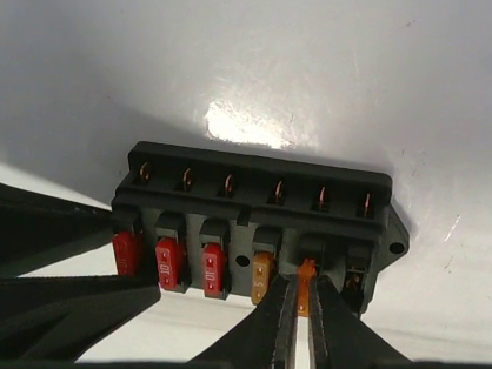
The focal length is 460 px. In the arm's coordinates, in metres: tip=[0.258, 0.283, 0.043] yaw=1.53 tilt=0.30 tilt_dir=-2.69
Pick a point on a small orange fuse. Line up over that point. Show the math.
Small orange fuse: at (306, 270)
Going straight down, the gripper lands at: (298, 269)
Gap right in the picture ≈ 0.004 m
Gap up in the picture ≈ 0.006 m
Picture right, in the arm's axes = (cos(yaw), sin(yaw)) = (cos(1.53), sin(1.53)) = (0.041, 0.999)
Picture up, in the arm's axes = (-sin(yaw), cos(yaw)) = (-0.999, 0.041)
Move = gap right × picture right + gap up × picture up = 0.004 × (0.041, 0.999) + 0.006 × (-0.999, 0.041) = (-0.006, 0.004) m
Target = tip + move = (0.258, 0.283) + (-0.006, 0.004) = (0.252, 0.287) m
Distance to move = √((-0.006)² + 0.004²) = 0.007 m
Lined up already (within 0.02 m)? 0.007 < 0.02, so yes
